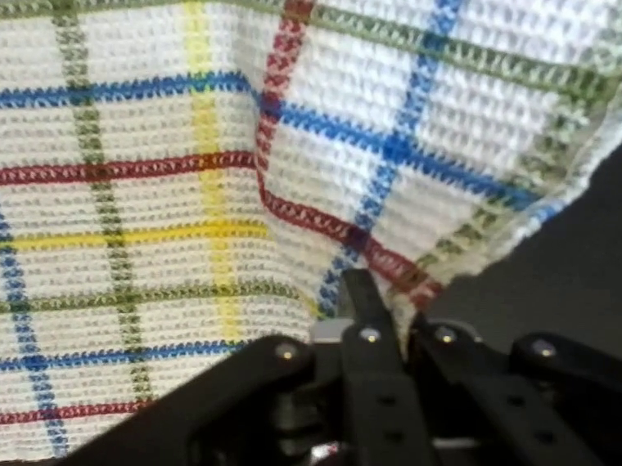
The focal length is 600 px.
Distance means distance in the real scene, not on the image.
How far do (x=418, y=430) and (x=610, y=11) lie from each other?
10.8cm

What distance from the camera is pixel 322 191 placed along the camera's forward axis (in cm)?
18.6

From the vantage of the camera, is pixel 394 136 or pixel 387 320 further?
pixel 394 136

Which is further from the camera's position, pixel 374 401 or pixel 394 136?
pixel 394 136

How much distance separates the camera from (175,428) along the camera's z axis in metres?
0.095

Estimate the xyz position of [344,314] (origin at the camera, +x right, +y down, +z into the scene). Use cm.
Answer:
(0.9, 2.1, 15.6)

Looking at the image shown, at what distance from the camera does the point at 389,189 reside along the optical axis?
17.6 centimetres

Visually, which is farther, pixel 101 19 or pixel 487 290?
pixel 487 290

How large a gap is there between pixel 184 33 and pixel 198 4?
0.011 meters

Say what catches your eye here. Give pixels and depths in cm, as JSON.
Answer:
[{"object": "cloth", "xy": [51, 183], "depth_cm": 21.9}]

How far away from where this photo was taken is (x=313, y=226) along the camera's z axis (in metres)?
0.193

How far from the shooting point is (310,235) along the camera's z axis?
196 millimetres

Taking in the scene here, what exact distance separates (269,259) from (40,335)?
0.337 feet

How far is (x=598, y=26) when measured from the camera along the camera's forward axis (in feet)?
0.473

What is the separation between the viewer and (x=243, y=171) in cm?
22.5

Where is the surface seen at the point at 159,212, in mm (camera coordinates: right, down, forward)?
(-59, -8, 229)

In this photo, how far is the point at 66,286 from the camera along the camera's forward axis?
0.775 ft

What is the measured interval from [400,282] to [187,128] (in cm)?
9.8
